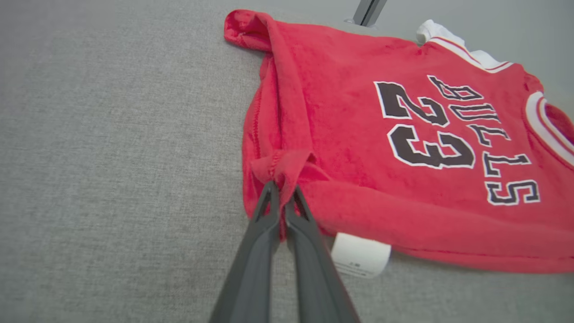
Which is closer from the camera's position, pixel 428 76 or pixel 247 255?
pixel 247 255

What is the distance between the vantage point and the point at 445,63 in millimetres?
275

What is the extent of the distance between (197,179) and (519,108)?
1.260 ft

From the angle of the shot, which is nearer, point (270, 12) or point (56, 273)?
point (56, 273)

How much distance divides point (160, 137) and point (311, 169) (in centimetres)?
10.6

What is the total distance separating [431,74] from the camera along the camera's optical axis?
0.253m

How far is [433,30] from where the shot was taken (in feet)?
1.022

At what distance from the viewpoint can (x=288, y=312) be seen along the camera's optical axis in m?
0.120

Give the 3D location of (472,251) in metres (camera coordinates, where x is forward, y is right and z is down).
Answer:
(0.143, 0.126, 0.054)

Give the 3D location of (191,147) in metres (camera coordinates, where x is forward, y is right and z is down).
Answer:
(0.150, -0.066, -0.017)

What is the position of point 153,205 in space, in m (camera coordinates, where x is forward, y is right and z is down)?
(0.128, -0.080, 0.020)

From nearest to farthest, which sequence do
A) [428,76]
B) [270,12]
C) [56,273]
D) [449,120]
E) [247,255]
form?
[247,255]
[56,273]
[449,120]
[428,76]
[270,12]

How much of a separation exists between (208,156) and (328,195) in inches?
3.32

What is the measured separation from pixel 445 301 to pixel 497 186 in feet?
0.396

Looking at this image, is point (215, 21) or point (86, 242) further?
point (215, 21)

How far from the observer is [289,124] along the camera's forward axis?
16.1 cm

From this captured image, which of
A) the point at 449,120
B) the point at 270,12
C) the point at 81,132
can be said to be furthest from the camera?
the point at 270,12

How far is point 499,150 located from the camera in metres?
0.213

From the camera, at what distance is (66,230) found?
114 millimetres

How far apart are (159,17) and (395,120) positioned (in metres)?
0.261

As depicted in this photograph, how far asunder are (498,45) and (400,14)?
348 mm

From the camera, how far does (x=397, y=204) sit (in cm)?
13.9

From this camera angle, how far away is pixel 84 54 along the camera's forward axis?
176 millimetres
